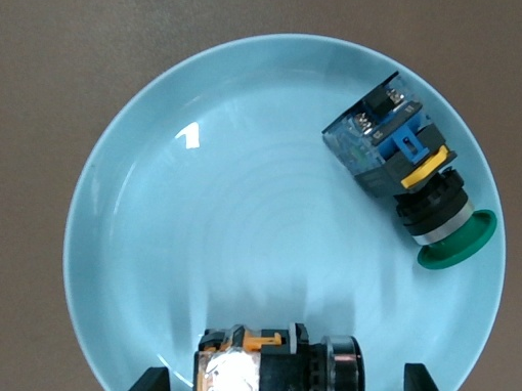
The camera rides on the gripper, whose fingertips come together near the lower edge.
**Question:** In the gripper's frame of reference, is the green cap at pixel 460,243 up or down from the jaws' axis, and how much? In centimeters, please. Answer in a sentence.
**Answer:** The up/down offset of the green cap at pixel 460,243 from the tool axis, in the gripper frame, is 5.4 centimetres up.

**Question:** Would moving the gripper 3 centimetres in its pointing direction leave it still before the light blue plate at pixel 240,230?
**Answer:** No

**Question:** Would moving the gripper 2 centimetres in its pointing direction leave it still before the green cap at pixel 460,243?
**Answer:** No

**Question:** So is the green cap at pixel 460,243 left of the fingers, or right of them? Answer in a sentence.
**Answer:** Measured against the claw, the green cap at pixel 460,243 lies right.

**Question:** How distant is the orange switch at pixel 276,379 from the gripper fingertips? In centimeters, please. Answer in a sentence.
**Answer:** The Euclidean distance from the gripper fingertips to the orange switch at pixel 276,379 is 1.4 centimetres.

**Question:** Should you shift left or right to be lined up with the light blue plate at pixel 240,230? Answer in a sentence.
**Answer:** The lateral correction needed for the light blue plate at pixel 240,230 is to the left.

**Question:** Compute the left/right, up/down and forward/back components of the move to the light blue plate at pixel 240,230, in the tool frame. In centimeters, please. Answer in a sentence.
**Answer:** Using the gripper's own axes, the move from the fingertips to the light blue plate at pixel 240,230 is 2.3 centimetres to the left, 5.8 centimetres up and 1.7 centimetres forward.

